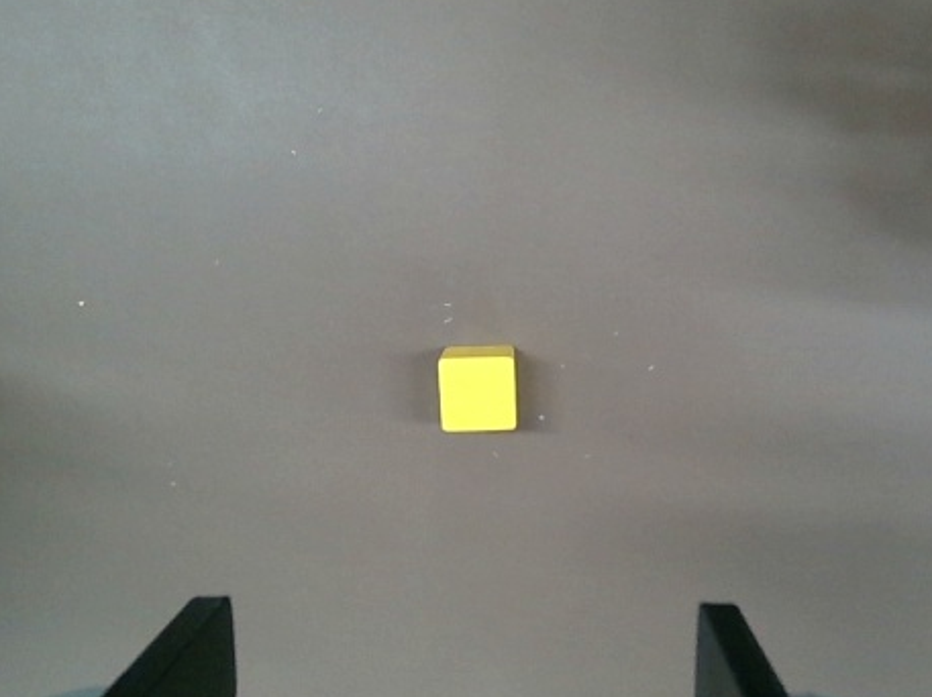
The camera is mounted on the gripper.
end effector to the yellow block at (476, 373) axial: 13.9 inches.
